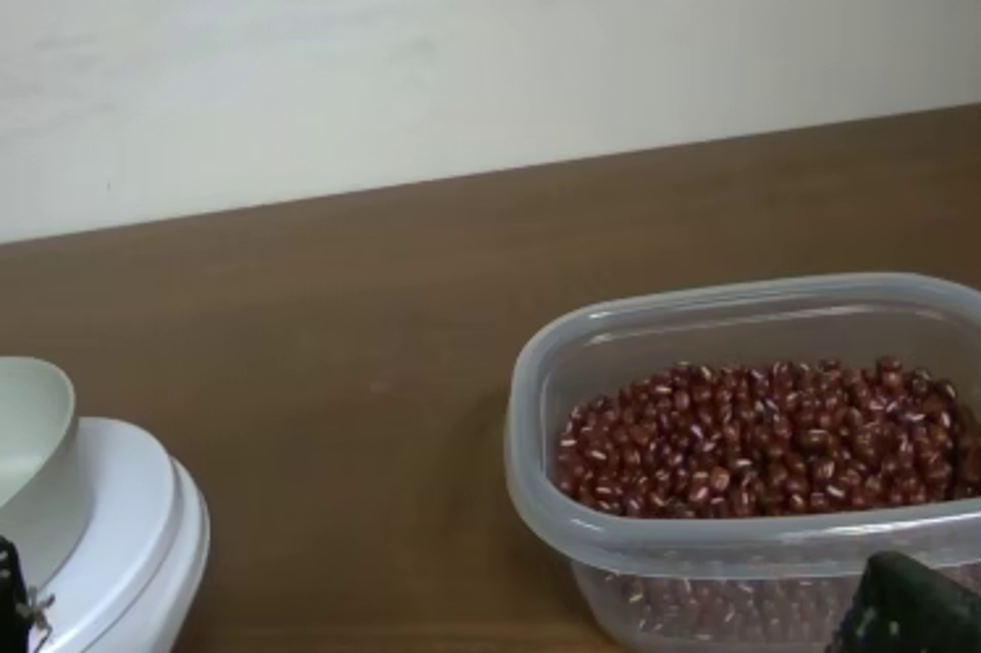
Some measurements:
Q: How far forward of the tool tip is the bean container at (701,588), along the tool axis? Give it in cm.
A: That'd be 10.4 cm.
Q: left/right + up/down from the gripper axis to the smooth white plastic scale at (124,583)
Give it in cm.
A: Shift 11.0 cm to the left and 14.2 cm down.
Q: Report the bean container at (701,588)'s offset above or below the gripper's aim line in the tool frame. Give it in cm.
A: For the arm to point straight at the bean container at (701,588), its up/down shift in the gripper's own frame is 10.2 cm down.
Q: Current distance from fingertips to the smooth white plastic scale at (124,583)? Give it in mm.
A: roughly 230 mm
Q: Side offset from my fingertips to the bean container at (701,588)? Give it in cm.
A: Just about 6.9 cm to the right.
